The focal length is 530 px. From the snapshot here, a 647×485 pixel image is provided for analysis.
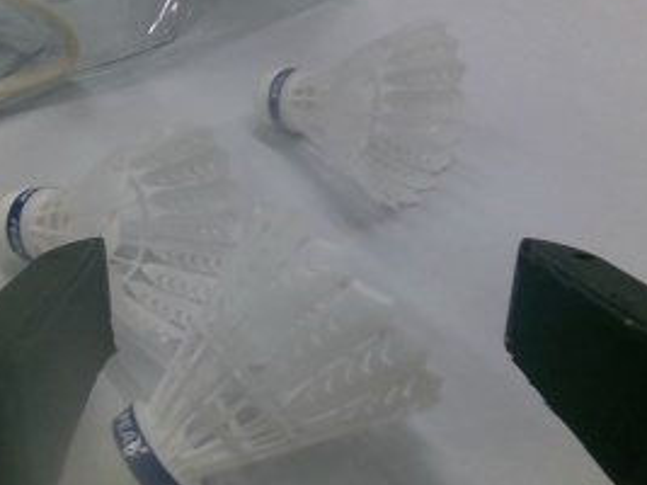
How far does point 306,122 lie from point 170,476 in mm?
137

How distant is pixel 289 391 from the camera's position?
109mm

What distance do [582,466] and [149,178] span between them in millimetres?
146

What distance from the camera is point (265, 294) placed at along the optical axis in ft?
0.359

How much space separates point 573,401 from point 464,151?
0.146 metres

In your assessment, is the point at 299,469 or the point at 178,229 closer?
the point at 299,469

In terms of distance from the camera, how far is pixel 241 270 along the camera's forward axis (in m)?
0.114

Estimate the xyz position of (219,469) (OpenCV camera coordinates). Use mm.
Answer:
(-23, 50, 115)

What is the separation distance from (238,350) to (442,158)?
0.444 ft

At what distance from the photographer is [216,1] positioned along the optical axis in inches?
12.35

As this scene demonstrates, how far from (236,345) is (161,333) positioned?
0.186ft

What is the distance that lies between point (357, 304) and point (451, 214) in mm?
102

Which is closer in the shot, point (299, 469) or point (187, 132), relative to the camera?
point (299, 469)

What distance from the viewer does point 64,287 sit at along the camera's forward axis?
0.240 ft

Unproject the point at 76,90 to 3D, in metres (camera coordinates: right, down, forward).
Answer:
(-0.122, -0.075, 0.246)

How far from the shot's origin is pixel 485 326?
16.5 centimetres

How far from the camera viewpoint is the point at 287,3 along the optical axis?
31.1 centimetres

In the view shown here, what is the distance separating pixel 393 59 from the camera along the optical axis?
0.654ft

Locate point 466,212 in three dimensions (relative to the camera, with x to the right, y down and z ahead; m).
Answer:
(0.051, -0.011, 0.197)

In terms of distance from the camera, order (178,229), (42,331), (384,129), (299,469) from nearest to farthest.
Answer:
(42,331) → (299,469) → (178,229) → (384,129)

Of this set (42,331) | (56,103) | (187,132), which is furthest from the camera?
(56,103)

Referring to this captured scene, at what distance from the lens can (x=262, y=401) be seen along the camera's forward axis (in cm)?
10.9

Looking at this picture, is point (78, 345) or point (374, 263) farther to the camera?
point (374, 263)
